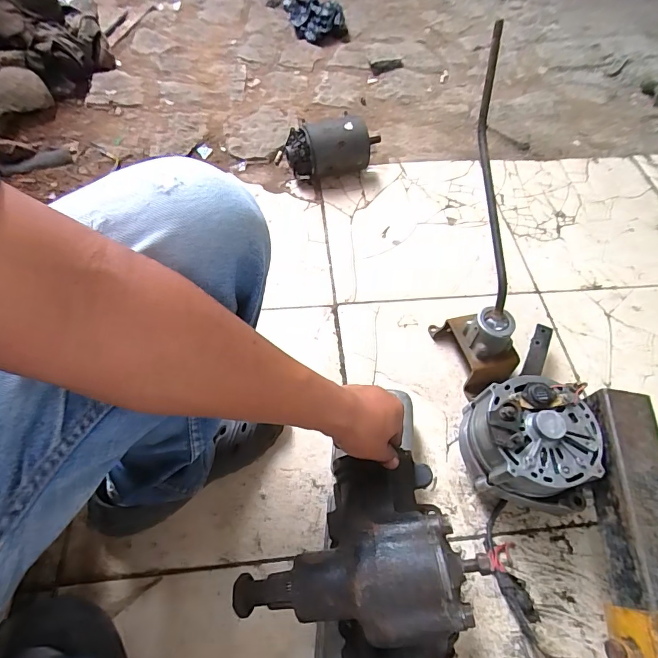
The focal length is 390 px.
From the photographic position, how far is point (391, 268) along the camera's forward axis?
770 mm

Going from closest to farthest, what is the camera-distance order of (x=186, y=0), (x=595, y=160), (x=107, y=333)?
(x=107, y=333), (x=595, y=160), (x=186, y=0)

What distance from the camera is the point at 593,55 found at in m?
1.01

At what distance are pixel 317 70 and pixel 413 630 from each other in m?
1.19

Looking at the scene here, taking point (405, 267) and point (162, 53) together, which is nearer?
point (405, 267)

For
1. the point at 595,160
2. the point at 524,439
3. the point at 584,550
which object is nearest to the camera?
the point at 524,439

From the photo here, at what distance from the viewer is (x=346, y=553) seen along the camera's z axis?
1.184ft

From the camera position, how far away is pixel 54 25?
890mm

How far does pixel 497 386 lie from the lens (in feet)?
1.62

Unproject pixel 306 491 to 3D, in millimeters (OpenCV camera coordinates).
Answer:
(-33, 238, 573)

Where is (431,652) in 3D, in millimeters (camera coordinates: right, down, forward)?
(94, 297, 359)

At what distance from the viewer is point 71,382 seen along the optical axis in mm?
218

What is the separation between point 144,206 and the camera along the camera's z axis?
0.837ft

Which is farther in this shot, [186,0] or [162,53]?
[186,0]

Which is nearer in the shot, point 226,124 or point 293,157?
point 293,157

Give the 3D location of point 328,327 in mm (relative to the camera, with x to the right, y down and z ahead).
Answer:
(-1, -3, 707)

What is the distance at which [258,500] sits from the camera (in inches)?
22.15

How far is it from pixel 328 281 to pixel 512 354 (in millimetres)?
345

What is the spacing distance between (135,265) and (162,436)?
261 millimetres

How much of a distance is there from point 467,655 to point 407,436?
0.27 metres

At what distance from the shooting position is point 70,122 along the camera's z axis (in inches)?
34.48

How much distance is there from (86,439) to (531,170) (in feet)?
3.16

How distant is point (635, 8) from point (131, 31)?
138.5 cm
